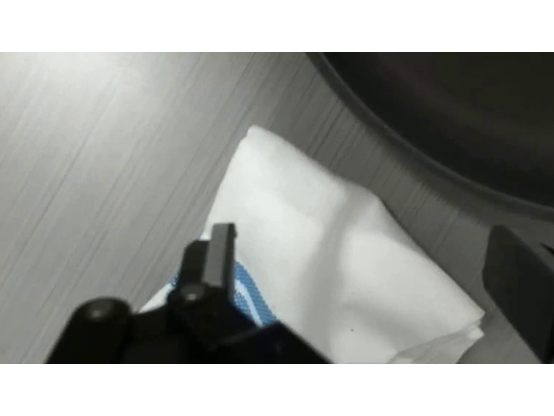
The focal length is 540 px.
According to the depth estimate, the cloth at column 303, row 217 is 276 mm from the camera.
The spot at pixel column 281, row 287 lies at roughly 284 mm from the camera.
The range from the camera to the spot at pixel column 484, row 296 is 283 mm.
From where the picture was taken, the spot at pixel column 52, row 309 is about 286 mm away.
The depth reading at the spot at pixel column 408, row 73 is 265 mm.
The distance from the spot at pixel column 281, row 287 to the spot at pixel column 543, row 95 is 162 mm.
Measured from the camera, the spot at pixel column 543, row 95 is 267 mm away.
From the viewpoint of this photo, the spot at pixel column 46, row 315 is 286 mm away.
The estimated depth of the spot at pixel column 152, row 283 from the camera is 285 mm.
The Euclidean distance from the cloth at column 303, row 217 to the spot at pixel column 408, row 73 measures 88 mm.
